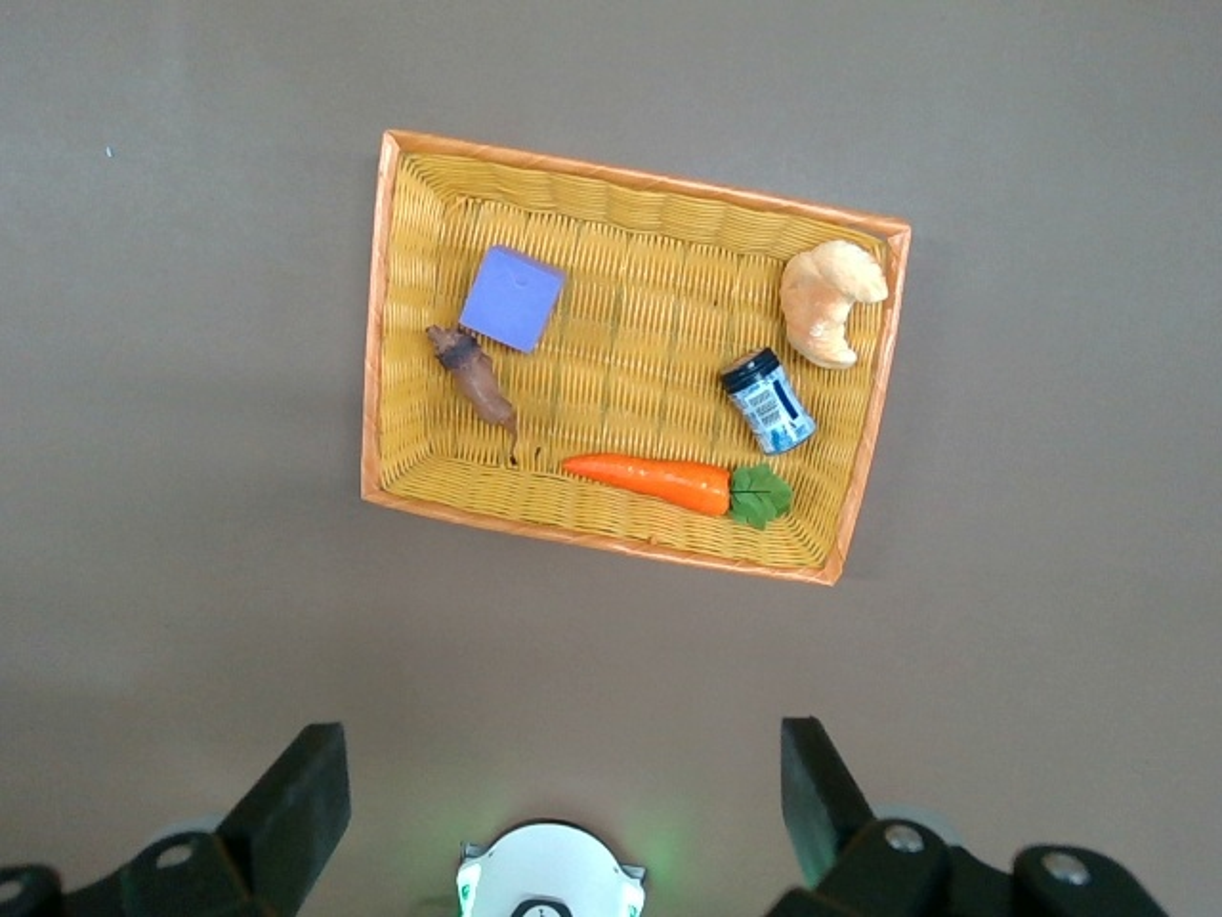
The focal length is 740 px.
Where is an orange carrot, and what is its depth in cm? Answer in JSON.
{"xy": [694, 486], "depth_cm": 60.9}
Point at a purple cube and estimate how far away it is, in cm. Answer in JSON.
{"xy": [516, 291], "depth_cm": 54.9}
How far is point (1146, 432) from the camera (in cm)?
61.5
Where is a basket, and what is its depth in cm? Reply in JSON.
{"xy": [673, 262], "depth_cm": 59.6}
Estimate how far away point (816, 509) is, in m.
0.608
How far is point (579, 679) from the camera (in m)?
0.679
